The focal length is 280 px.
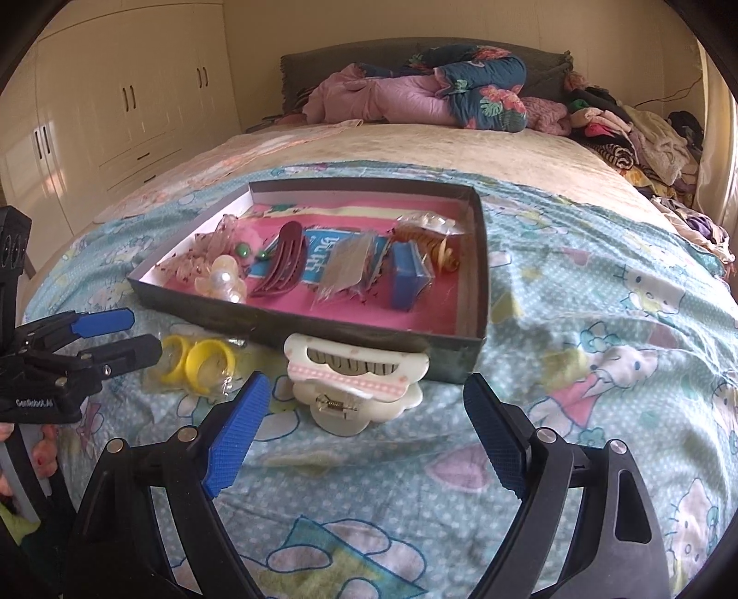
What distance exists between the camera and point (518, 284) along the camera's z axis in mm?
198

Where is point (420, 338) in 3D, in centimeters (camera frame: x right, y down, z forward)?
(2.6, 1.7, 13.2)

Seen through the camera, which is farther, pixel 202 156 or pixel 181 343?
pixel 202 156

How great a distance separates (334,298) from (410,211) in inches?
6.48

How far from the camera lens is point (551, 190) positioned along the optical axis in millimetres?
391

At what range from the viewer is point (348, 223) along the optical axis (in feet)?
0.982

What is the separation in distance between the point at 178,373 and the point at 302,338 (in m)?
0.093

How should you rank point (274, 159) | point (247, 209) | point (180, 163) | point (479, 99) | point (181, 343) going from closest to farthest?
point (181, 343)
point (247, 209)
point (274, 159)
point (479, 99)
point (180, 163)

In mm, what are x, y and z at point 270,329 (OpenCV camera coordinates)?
(-57, 16, 161)

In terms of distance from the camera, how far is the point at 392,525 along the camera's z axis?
0.097 meters

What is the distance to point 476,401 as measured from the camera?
0.319 ft

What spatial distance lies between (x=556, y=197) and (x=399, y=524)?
0.452 m

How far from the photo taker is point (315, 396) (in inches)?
5.12

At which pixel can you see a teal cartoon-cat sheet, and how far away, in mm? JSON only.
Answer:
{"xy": [600, 369], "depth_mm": 116}

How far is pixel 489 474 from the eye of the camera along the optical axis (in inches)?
4.23

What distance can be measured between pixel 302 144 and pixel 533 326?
81.3cm

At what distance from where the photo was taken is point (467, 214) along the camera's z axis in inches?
11.19

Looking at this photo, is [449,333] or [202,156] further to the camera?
[202,156]
